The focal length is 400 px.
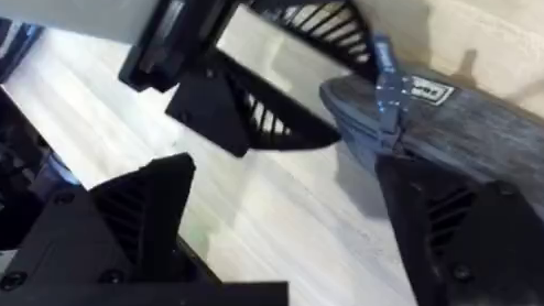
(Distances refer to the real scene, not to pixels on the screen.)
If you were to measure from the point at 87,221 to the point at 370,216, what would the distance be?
0.234m

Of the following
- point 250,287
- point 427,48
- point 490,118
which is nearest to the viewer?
point 250,287

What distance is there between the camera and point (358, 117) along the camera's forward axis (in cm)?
22.2

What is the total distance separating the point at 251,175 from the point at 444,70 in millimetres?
197

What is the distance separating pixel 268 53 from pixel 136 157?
0.233 metres

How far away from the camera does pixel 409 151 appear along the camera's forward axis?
204mm

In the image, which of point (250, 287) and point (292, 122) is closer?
point (250, 287)

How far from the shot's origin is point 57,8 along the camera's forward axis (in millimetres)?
161

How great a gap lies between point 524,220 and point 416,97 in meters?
0.121

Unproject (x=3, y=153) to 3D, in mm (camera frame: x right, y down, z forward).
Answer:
(-1867, 2, 2857)

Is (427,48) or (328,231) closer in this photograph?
(427,48)

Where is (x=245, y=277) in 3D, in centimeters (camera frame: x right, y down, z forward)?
(-2.7, 12.4, 40.9)

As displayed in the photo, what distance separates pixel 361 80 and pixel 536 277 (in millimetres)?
172

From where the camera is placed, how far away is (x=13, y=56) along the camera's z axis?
25.53 inches

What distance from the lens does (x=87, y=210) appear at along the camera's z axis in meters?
0.138

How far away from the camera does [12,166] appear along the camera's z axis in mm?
2802

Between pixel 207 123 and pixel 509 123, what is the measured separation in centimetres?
16.7

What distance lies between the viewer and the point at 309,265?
36.0cm

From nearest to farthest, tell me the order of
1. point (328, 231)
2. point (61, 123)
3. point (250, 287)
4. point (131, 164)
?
point (250, 287) < point (328, 231) < point (131, 164) < point (61, 123)

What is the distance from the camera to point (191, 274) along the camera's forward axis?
17.33 inches

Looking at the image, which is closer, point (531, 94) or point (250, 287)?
point (250, 287)

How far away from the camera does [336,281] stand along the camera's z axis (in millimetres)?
345

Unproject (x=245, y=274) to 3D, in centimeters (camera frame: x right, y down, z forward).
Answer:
(-2.7, 12.1, 40.9)
